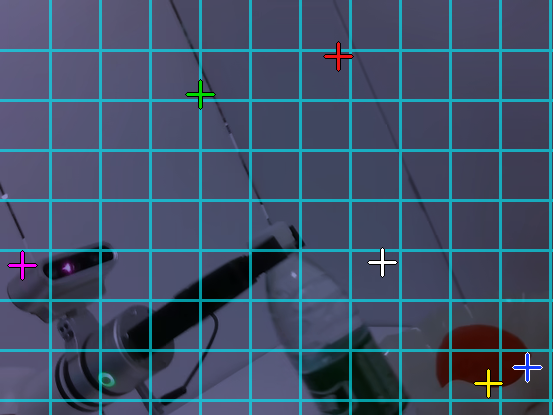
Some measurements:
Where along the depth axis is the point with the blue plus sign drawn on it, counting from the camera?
422mm
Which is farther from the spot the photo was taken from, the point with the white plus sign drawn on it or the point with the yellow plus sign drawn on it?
the point with the white plus sign drawn on it
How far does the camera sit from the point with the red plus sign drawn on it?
692mm
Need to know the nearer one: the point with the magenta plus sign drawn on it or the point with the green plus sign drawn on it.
the point with the magenta plus sign drawn on it
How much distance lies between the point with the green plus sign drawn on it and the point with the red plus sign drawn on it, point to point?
375mm
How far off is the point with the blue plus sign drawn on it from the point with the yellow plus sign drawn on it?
44mm
